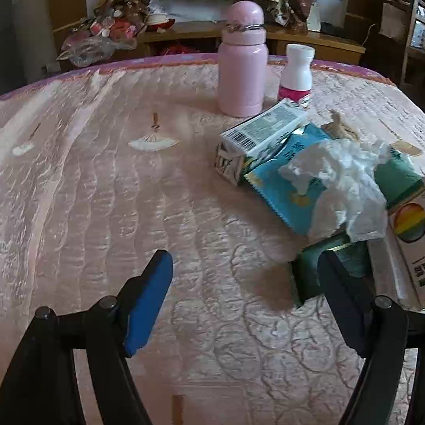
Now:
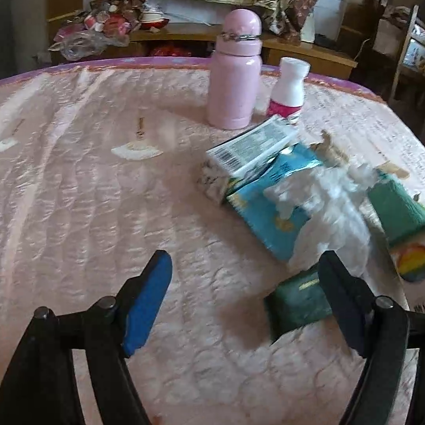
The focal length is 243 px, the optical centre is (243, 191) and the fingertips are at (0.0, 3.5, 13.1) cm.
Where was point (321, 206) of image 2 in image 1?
[334, 176]
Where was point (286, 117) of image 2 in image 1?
[297, 101]
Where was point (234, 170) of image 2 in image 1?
[248, 149]
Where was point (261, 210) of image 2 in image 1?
[277, 187]
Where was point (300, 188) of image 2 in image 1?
[312, 161]
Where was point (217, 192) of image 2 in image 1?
[233, 173]
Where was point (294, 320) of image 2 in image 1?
[319, 285]
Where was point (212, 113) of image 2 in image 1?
[224, 102]
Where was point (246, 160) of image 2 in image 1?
[259, 140]
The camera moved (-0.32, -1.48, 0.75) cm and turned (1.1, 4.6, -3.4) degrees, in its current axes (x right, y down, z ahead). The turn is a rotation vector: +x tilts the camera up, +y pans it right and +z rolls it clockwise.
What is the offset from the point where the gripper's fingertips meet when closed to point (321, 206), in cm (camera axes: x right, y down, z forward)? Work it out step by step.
In image 1: (334, 176)
Lens distortion: too large to triangulate
Depth ≈ 19.0 cm
Right of the camera ≈ 6.3 cm
Down from the camera ≈ 1.3 cm
From the fingertips = (right, down, depth) − fingertips = (6.3, 1.3, 19.0) − (0.0, 3.5, 13.1) = (6.3, -2.2, 5.9) cm
Between the fingers? no
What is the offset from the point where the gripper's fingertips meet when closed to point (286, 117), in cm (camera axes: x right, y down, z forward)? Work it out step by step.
In image 1: (297, 101)
Lens distortion: small
With the camera's turn undone = (297, 101) rotated by (-1.1, -4.6, 3.4) degrees = (282, 110)
Shift in y = 110 − 117 = -7 px, too small to triangulate
Depth ≈ 33.7 cm
Right of the camera ≈ 6.3 cm
Down from the camera ≈ -10.7 cm
From the fingertips = (right, down, depth) − fingertips = (6.3, -10.7, 33.7) − (0.0, 3.5, 13.1) = (6.3, -14.2, 20.6) cm
Between the fingers? no
